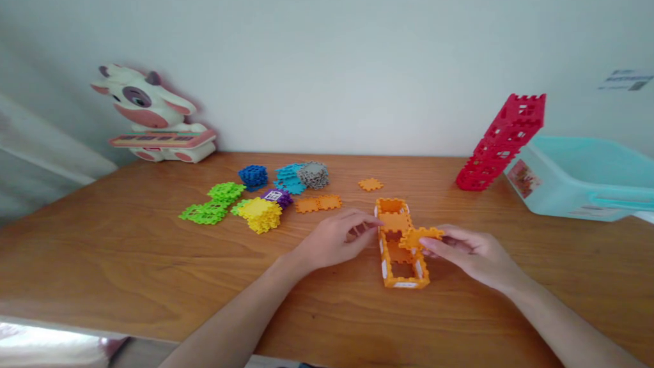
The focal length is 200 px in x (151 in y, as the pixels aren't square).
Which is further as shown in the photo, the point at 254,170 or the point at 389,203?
the point at 254,170

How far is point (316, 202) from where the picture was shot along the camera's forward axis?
1.495 feet

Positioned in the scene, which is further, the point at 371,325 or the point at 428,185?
the point at 428,185

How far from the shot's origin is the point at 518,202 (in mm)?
409

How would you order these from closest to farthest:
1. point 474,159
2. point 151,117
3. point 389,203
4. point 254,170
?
point 389,203
point 474,159
point 254,170
point 151,117

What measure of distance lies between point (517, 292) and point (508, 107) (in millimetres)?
374

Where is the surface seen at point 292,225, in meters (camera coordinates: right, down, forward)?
(-0.070, 0.113, 0.404)

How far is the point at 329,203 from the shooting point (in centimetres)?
44.9

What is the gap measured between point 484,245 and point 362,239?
6.00 inches

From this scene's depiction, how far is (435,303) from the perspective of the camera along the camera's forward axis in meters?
0.249

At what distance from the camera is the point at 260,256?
0.352 m

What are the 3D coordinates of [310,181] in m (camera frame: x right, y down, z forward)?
(-0.038, -0.007, 0.480)

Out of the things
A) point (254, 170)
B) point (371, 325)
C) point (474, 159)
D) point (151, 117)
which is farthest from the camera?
point (151, 117)

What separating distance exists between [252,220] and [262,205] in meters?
0.040

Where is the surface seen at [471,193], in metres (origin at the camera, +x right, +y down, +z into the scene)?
(0.342, 0.028, 0.447)

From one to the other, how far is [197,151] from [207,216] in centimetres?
31.6

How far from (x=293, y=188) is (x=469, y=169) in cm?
42.3

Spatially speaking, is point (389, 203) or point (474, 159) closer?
point (389, 203)

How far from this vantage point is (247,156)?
2.407 ft

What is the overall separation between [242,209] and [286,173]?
20.1 centimetres

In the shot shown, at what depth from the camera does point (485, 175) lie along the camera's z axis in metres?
0.409

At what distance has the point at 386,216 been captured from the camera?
0.342 metres

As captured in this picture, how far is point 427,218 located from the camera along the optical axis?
15.21 inches
